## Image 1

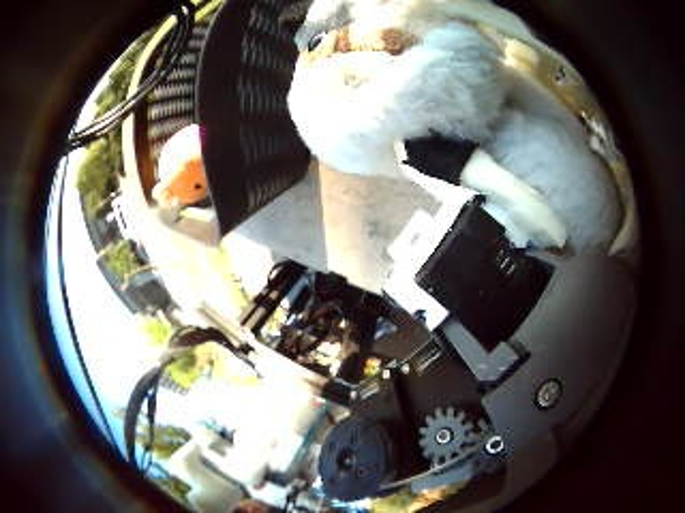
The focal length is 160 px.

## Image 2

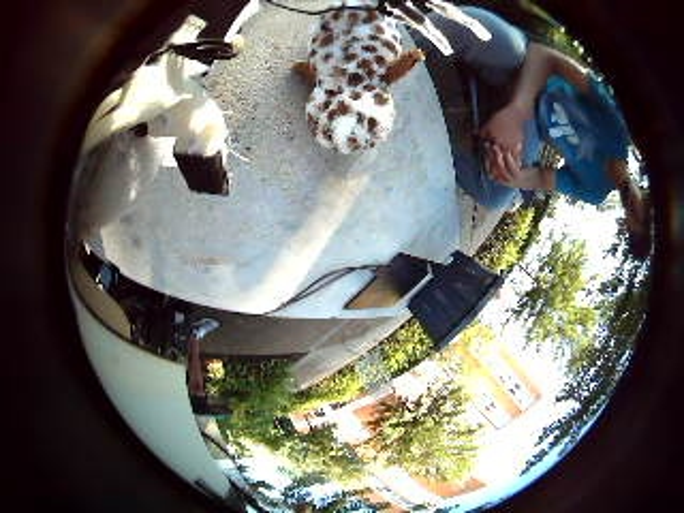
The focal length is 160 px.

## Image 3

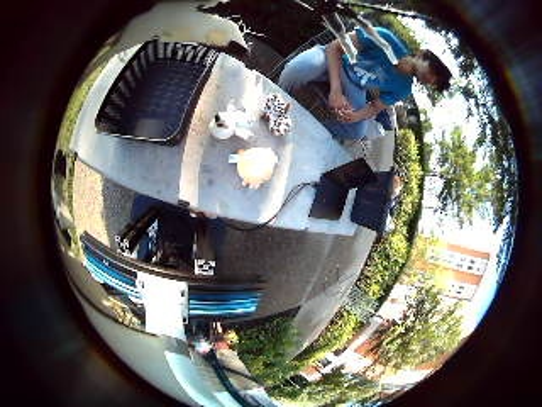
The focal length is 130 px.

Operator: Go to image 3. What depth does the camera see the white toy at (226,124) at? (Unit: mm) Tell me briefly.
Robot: It's roughly 325 mm from the lens.
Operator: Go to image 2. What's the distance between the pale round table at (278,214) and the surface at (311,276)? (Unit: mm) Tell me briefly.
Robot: Estimated: 156 mm.
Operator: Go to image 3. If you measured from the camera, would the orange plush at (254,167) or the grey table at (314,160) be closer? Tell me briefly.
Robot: Looks like the orange plush.
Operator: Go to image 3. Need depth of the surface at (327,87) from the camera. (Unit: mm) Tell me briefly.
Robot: It's about 754 mm away.
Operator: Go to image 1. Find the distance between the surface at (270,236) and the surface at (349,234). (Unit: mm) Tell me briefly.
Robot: ~172 mm
